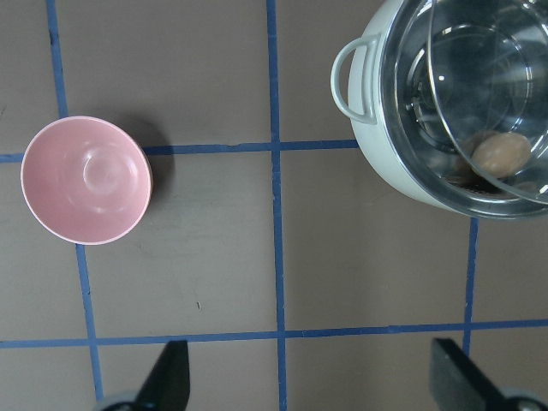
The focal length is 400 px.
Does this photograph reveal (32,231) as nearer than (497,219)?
No

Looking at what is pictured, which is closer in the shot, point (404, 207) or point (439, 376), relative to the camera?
point (439, 376)

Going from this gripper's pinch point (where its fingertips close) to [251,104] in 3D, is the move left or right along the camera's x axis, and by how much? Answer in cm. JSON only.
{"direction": "left", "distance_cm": 4.2}

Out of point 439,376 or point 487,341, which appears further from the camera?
point 487,341

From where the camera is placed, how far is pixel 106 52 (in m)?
0.442

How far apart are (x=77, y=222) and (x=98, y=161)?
73mm

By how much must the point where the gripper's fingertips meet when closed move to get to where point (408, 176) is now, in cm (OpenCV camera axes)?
(10.0, -8.2, 17.9)

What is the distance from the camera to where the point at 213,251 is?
48.6 cm

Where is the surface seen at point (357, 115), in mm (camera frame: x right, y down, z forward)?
(68, -77, 339)

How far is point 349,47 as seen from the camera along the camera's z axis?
0.329 metres

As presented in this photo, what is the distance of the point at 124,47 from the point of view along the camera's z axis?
1.447 feet

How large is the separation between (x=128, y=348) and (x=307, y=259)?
0.259 m

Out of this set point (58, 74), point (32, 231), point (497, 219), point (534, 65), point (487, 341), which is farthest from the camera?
point (487, 341)

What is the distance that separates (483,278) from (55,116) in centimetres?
55.1

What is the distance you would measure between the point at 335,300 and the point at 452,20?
1.115 feet

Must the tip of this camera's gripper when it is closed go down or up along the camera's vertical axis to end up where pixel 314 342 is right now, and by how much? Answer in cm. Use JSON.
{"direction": "down", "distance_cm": 11.8}

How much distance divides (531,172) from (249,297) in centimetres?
34.1

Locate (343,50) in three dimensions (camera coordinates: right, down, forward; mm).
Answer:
(55, -128, 329)

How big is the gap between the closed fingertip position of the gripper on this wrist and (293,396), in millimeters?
413

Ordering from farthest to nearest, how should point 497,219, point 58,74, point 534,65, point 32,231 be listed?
point 32,231, point 58,74, point 534,65, point 497,219

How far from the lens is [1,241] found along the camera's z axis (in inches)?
18.88

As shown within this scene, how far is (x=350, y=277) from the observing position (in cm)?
49.4

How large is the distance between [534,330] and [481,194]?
280 mm

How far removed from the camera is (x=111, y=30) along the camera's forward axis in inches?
17.23

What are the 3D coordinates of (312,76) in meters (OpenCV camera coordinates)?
(0.040, -0.145, 0.449)

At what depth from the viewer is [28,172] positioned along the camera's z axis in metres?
0.415

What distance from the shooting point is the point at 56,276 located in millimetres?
489
